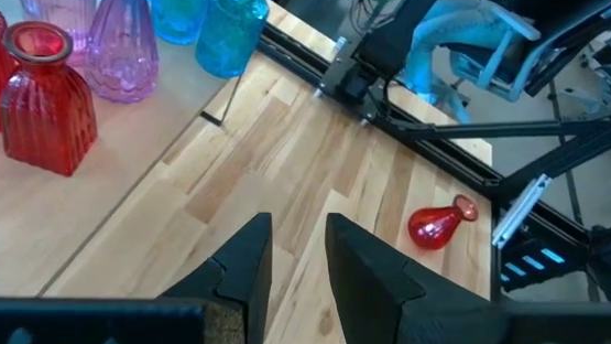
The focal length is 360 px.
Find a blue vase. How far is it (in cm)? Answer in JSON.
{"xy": [238, 11], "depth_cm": 36.6}
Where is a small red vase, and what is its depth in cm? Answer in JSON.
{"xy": [434, 223], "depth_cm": 55.2}
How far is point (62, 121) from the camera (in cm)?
25.1
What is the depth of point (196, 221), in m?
0.468
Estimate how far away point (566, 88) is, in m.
3.490
